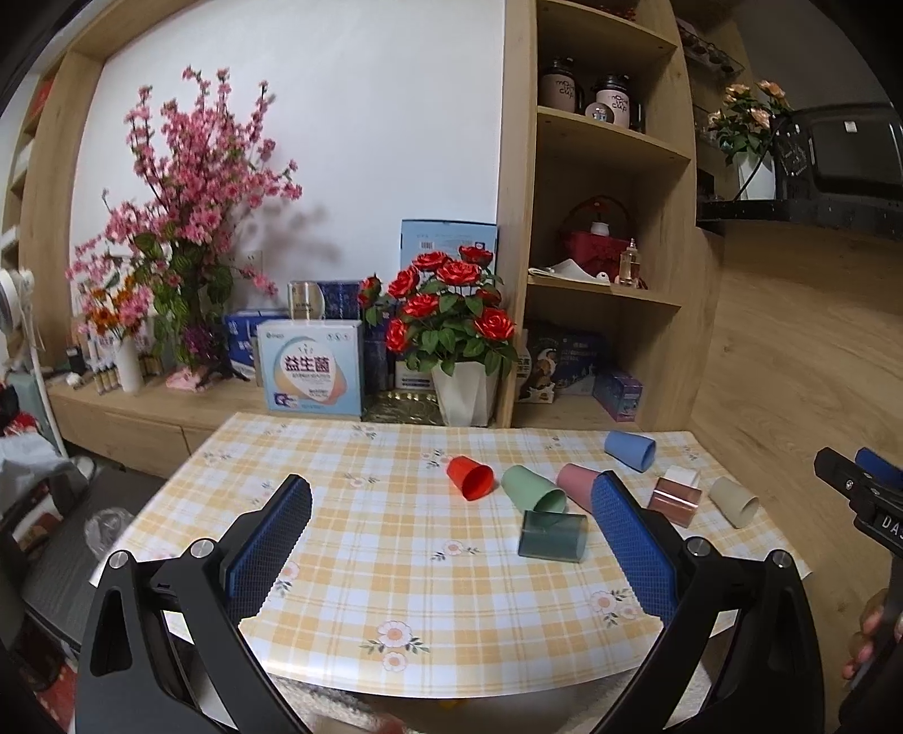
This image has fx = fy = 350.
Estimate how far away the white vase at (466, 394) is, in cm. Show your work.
True size: about 13.5 cm
Opposite edges: (437, 394), (495, 394)
Size in the image = 495 - 437 = 58 px
Depth = focal length * true size / size in the image = 350 * 13.5 / 58 = 81.5 cm
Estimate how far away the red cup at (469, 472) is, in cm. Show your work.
True size: about 8.4 cm
Opposite edges: (457, 456), (486, 494)
Size in the image = sqrt((486 - 457)^2 + (494 - 456)^2) = 48 px
Depth = focal length * true size / size in the image = 350 * 8.4 / 48 = 61.2 cm
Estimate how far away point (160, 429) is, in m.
0.762
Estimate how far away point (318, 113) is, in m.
0.835
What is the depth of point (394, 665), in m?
0.274
